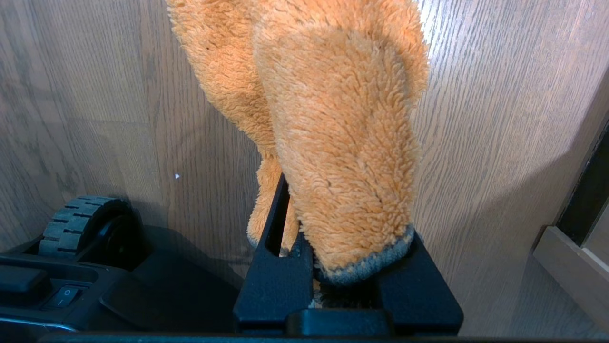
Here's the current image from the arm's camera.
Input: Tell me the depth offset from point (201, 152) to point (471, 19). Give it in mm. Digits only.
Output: -87
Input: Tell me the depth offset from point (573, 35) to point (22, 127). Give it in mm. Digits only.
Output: 84
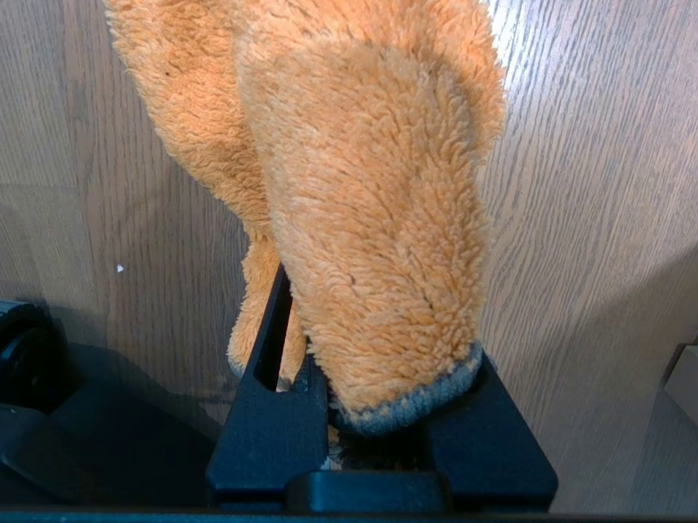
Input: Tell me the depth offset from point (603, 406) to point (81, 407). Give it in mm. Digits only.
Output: -127
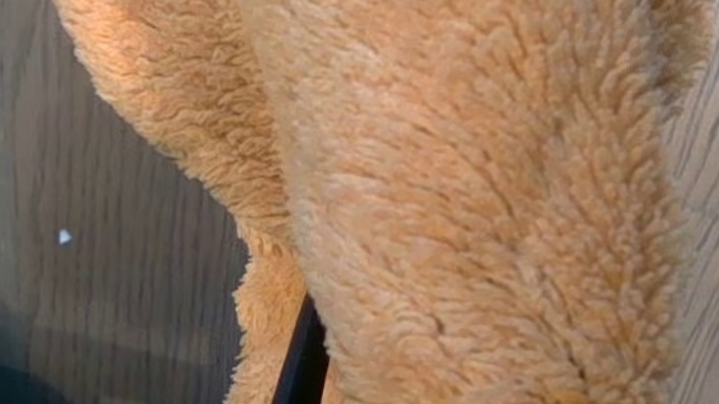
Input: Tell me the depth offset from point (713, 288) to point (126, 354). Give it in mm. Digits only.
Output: 68
